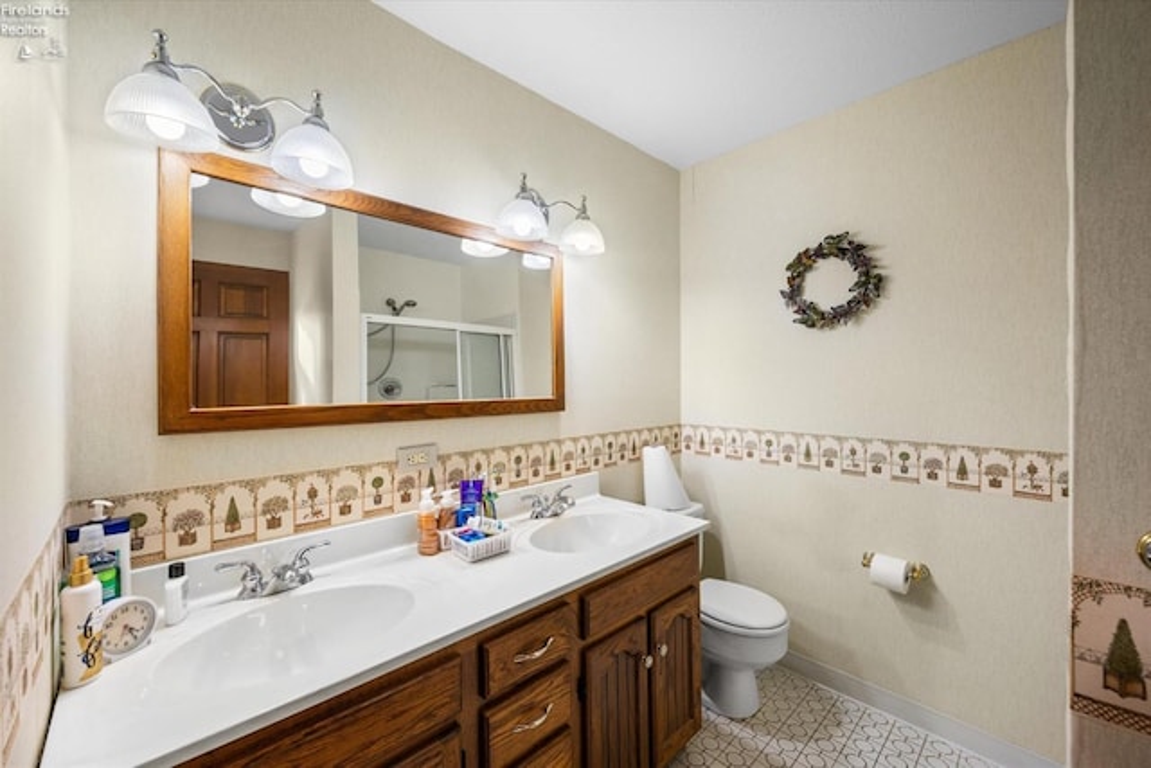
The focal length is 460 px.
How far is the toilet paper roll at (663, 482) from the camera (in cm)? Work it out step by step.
Edge pixels: (663, 445), (663, 510)
True span ≈ 29.2 cm
Span in pixels = 510 − 445 = 65 px
Depth = focal length × true span / span in pixels = 460 × 29.2 / 65 = 206.6 cm
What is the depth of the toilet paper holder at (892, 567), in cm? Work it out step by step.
Edge pixels: (861, 565), (931, 574)
True span ≈ 25.9 cm
Span in pixels = √((931 − 861)² + (574 − 565)²) = 71 px
Depth = focal length × true span / span in pixels = 460 × 25.9 / 71 = 167.8 cm
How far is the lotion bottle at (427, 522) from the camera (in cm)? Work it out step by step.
Edge pixels: (428, 487), (428, 556)
True span ≈ 19.8 cm
Span in pixels = 556 − 487 = 69 px
Depth = focal length × true span / span in pixels = 460 × 19.8 / 69 = 132.0 cm
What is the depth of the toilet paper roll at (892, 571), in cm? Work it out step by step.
Edge pixels: (867, 568), (911, 580)
True span ≈ 16.6 cm
Span in pixels = √((911 − 867)² + (580 − 568)²) = 46 px
Depth = focal length × true span / span in pixels = 460 × 16.6 / 46 = 166.0 cm
